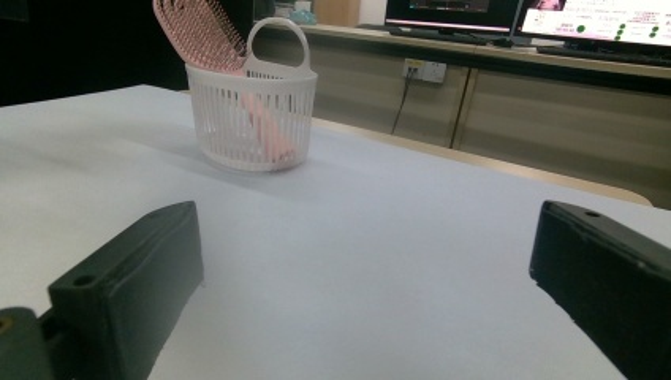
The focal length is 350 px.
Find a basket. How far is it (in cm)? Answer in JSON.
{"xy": [250, 103], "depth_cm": 30.7}
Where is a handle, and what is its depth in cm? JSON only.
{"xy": [272, 19], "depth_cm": 35.9}
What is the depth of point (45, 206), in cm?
26.9
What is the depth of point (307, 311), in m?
0.196
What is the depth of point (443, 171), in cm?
38.4
